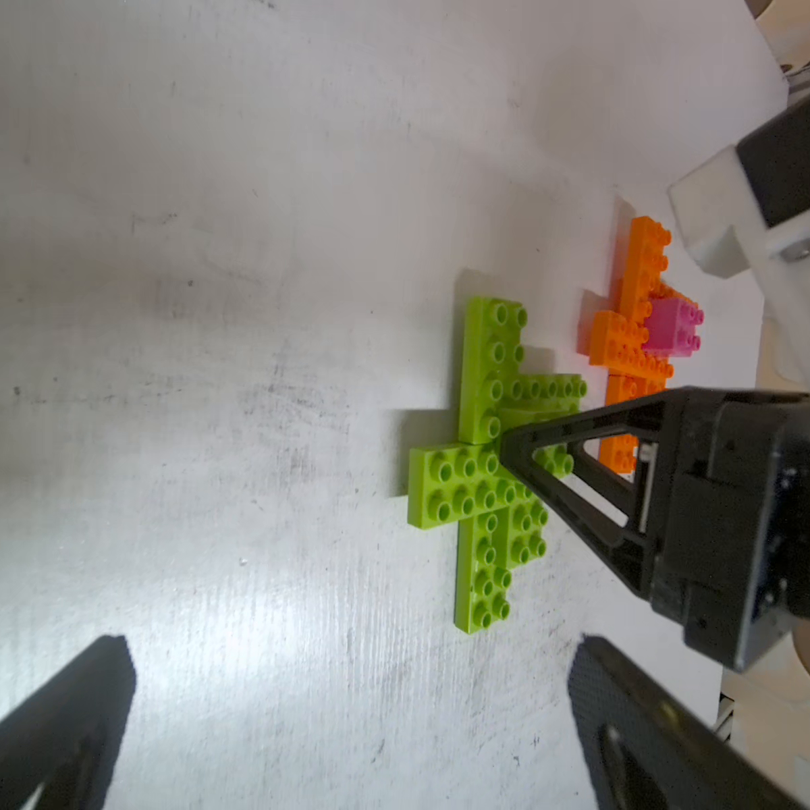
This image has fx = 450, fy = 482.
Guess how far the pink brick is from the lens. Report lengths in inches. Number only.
11.3
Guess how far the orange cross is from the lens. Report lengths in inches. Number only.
11.3
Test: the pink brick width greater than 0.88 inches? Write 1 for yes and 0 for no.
1
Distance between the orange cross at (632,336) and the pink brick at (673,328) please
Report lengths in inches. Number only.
1.0
